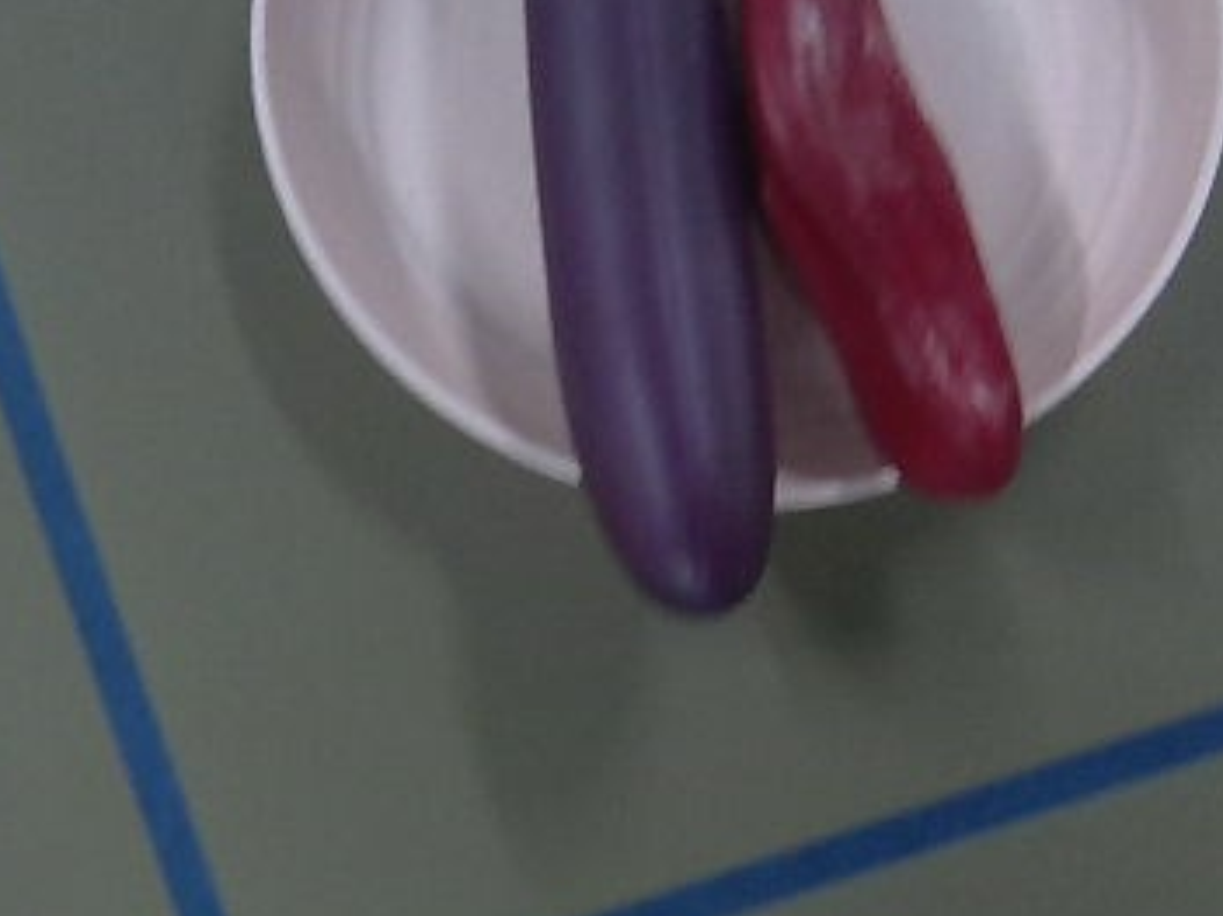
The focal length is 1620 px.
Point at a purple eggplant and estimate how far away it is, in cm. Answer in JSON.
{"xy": [632, 81], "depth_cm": 30.4}
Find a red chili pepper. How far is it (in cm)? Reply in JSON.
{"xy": [865, 210], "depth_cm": 31.2}
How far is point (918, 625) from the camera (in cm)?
34.7
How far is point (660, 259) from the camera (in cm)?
30.0
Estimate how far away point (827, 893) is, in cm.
34.5
